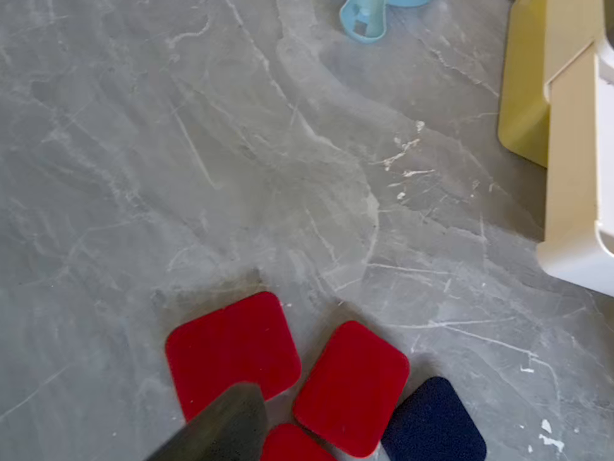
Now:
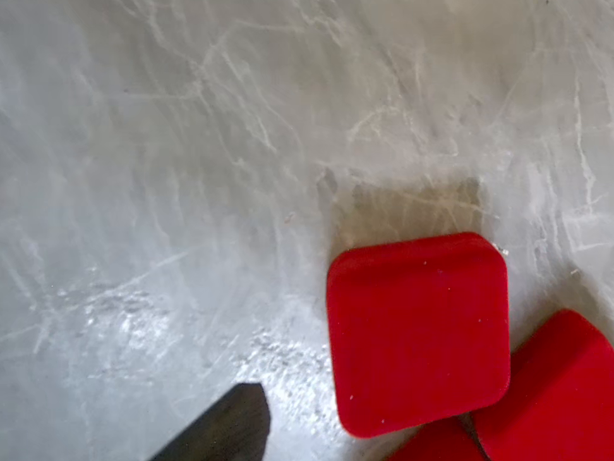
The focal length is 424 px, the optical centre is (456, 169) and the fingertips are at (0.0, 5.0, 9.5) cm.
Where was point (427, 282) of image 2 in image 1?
[228, 320]
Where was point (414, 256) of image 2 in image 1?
[219, 312]
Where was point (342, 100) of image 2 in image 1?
[159, 250]
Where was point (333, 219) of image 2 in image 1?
[166, 318]
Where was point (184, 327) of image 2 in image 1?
[67, 420]
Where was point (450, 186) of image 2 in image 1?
[240, 277]
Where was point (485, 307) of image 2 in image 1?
[273, 327]
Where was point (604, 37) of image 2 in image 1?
[312, 177]
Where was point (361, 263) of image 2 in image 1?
[185, 327]
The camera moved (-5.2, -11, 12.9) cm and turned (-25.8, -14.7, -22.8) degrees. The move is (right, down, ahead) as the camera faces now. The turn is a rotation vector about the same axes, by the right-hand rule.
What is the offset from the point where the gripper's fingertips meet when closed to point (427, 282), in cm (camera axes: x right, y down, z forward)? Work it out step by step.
Match in image 1: (228, 320)
Lens distortion: small
Corrected for the turn = (228, 320) rotated by (25.8, 14.7, 22.8) degrees = (355, 54)
Disparity in y = 54 - 282 = -228 px
Pixels from centre = 54 - 169 = -115 px
Depth = (focal length * move down - pixels from centre * move ahead) / disparity = (424 * (-11) - (-115) * 12.9) / (-228) = (-4664 - (-1483.5)) / (-228) = -3180.5 / (-228) = 13.9 cm
Right of the camera: about -0.9 cm
Down from the camera: about 3.5 cm
From the fingertips = (right, down, depth) - fingertips = (-0.9, 3.5, 13.9) - (0.0, 5.0, 9.5) = (-0.9, -1.5, 4.4) cm
Would closing now pinch that exact spot? no
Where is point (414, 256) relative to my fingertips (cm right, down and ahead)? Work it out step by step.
Match in image 1: (219, 312)
Lens distortion: small
Corrected for the turn = (219, 312) rotated by (25.8, 14.7, 22.8) degrees = (350, 44)
Disparity in y = 44 - 256 = -212 px
Pixels from centre = 44 - 169 = -125 px
Depth = (focal length * move down - pixels from centre * move ahead) / disparity = (424 * (-11) - (-125) * 12.9) / (-212) = (-4664 - (-1612.5)) / (-212) = -3051.5 / (-212) = 14.4 cm
Right of the camera: about -1.4 cm
Down from the camera: about 2.8 cm
From the fingertips = (right, down, depth) - fingertips = (-1.4, 2.8, 14.4) - (0.0, 5.0, 9.5) = (-1.4, -2.2, 4.9) cm
Would closing now pinch that exact spot? no
